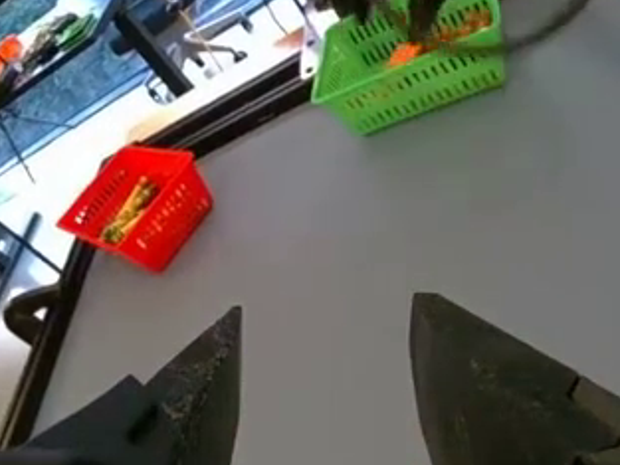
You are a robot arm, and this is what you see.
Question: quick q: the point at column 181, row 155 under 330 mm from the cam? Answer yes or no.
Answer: no

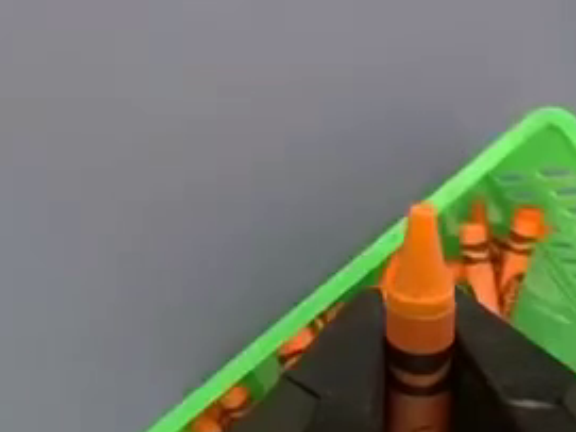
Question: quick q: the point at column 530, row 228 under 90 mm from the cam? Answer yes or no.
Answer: no

